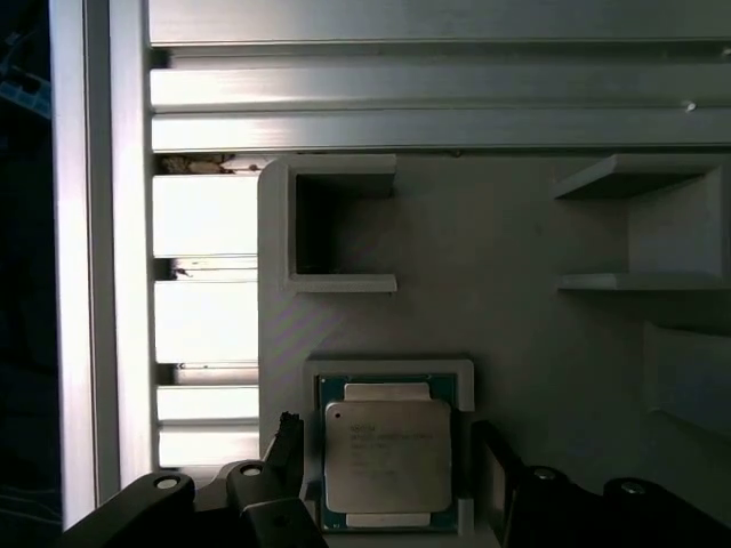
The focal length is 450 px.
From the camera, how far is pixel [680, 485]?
That's 16.4 cm.
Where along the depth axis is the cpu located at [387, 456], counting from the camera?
The camera is 14.9 cm from the cpu located at [387, 456].
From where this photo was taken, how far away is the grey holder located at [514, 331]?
Maybe 16.3 cm.
